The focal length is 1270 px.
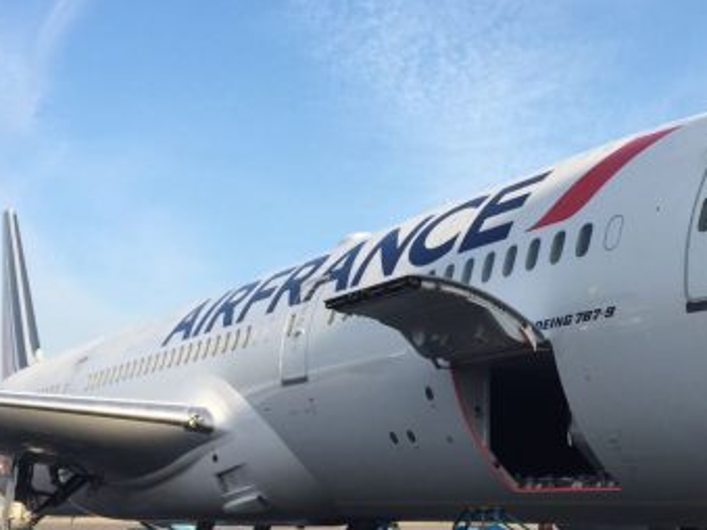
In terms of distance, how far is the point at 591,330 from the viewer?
9938 millimetres

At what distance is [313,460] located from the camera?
47.5 ft

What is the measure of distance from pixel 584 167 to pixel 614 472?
2898mm

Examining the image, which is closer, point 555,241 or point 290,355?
point 555,241

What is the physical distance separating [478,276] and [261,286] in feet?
20.6

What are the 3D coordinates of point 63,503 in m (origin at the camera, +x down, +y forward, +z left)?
(3.64, 20.11, 4.39)

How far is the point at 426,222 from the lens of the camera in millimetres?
14275

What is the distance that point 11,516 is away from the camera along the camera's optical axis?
19.2m

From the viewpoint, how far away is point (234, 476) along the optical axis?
1610cm

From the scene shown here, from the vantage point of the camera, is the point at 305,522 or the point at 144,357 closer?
the point at 305,522

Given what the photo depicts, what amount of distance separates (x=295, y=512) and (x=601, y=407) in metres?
6.68

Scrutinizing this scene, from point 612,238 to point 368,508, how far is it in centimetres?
570

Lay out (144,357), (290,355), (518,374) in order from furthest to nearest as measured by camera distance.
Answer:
(144,357) → (290,355) → (518,374)

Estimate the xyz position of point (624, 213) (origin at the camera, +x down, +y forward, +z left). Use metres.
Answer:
(-0.41, 10.15, -2.19)

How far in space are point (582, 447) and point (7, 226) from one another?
27236 millimetres

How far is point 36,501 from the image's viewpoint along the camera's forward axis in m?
19.9

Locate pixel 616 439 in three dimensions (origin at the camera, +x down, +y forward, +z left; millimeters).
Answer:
(1364, 9864, -2056)

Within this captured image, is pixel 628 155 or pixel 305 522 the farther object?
pixel 305 522

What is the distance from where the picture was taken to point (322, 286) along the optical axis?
15292 millimetres

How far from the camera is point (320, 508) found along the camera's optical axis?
15266 mm

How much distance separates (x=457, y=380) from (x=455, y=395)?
147 millimetres

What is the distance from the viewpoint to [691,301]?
9.09m

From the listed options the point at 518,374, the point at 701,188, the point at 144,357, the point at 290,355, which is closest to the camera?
the point at 701,188
